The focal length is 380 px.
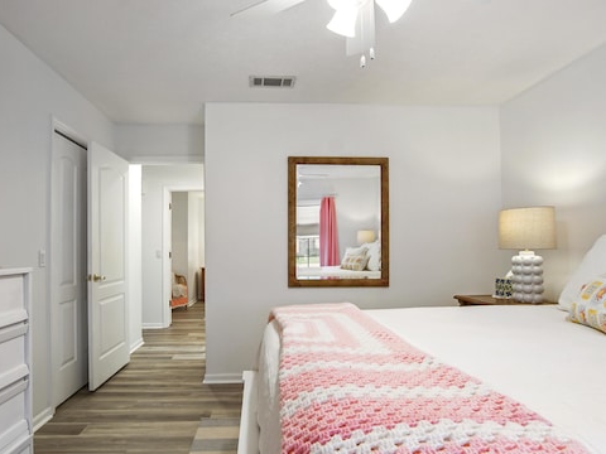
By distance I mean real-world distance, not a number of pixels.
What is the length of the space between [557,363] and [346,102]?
2654 millimetres

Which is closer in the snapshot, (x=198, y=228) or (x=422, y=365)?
(x=422, y=365)

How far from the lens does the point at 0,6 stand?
1.81 m

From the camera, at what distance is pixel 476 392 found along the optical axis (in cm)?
92

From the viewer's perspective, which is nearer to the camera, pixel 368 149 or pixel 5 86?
pixel 5 86

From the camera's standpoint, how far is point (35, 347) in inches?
90.0

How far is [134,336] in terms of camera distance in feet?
13.7

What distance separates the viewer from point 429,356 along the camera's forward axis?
1203 millimetres

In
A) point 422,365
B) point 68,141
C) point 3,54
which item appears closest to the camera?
point 422,365

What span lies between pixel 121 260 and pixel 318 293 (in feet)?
6.12

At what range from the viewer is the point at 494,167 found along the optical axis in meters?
3.60

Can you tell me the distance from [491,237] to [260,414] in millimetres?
2933

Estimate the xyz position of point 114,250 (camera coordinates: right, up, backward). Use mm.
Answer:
(-1694, -209, -3295)

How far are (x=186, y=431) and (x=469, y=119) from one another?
3.38m

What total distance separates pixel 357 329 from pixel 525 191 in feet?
7.99

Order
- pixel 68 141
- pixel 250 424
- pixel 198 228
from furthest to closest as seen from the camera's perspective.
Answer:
pixel 198 228 > pixel 68 141 > pixel 250 424

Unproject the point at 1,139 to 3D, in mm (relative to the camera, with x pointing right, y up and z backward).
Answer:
(-1651, 481, -1961)

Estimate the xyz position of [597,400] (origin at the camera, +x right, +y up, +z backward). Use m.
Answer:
(0.67, -0.40, -0.94)

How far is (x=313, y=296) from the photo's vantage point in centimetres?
333

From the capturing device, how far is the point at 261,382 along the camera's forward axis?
145 cm

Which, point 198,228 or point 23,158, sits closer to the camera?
point 23,158

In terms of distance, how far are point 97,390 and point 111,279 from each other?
2.96 ft

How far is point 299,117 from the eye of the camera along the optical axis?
3366 mm
